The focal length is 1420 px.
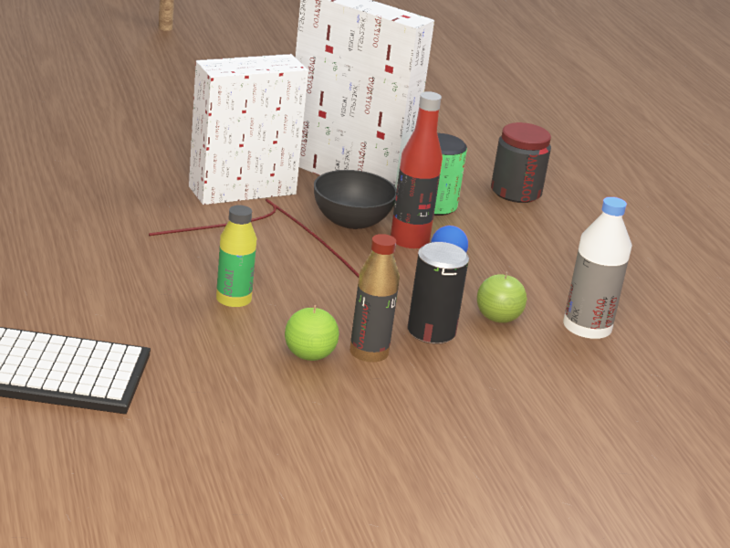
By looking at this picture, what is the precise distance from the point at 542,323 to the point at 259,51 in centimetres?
102.4

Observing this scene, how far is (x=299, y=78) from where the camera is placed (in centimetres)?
210.9

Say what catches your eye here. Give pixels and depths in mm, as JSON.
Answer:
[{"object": "box", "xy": [246, 128], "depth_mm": 2111}, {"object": "bowl", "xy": [354, 194], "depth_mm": 2186}]

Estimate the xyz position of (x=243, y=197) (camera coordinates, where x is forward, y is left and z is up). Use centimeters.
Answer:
(216.9, 18.6, 11.7)

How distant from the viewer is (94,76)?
8.297 ft

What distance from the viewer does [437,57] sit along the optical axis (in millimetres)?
2805

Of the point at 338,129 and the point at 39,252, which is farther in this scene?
the point at 338,129

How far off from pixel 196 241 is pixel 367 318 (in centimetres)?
36.9

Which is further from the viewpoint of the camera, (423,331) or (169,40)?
(169,40)

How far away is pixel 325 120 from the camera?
7.320 ft

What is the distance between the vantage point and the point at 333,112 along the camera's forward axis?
221.7cm

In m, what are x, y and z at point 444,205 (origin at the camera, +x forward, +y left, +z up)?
(2.191, -0.123, 0.105)

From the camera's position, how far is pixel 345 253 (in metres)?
2.061

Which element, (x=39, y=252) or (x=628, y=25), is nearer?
(x=39, y=252)

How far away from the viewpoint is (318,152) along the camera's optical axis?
2262mm

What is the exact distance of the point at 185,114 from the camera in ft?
7.965

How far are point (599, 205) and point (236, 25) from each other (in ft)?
3.022

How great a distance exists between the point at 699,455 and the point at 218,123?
84.5cm
